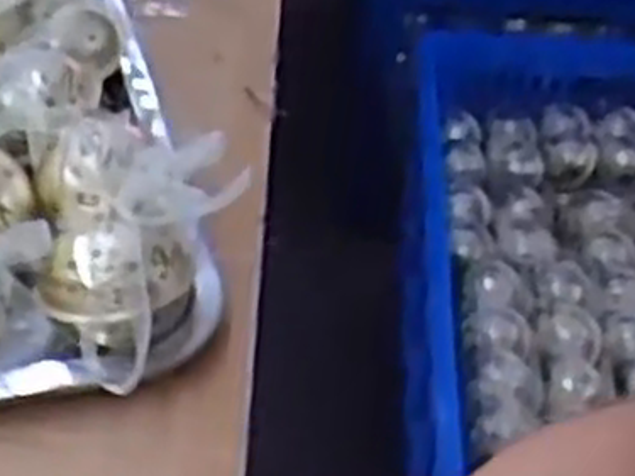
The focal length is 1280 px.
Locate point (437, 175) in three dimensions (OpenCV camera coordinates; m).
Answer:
(0.124, -0.065, 1.338)

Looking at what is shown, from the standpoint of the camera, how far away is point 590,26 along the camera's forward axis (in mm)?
1596

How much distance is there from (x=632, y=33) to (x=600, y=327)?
0.54 m

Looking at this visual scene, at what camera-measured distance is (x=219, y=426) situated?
478mm

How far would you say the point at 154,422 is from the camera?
47.3 centimetres

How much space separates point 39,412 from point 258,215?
5.74 inches

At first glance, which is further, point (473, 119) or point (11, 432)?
point (473, 119)

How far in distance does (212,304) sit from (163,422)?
2.20 inches

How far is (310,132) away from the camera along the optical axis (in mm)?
1791

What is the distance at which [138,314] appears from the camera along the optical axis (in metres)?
0.46

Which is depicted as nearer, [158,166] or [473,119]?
[158,166]

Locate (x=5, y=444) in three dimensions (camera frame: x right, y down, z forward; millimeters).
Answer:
(-112, 74, 456)

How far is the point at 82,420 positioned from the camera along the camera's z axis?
46.5cm

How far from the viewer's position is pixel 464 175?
1343 millimetres

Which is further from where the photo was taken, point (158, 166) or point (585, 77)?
point (585, 77)

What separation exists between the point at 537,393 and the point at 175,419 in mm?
685

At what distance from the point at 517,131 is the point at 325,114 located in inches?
15.69

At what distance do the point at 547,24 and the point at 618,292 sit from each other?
0.48m

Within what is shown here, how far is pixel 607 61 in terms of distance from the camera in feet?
4.96

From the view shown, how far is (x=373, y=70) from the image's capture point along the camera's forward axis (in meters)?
1.72

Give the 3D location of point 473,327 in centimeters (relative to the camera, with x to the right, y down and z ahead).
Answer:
(14.0, 8.1, 116.9)
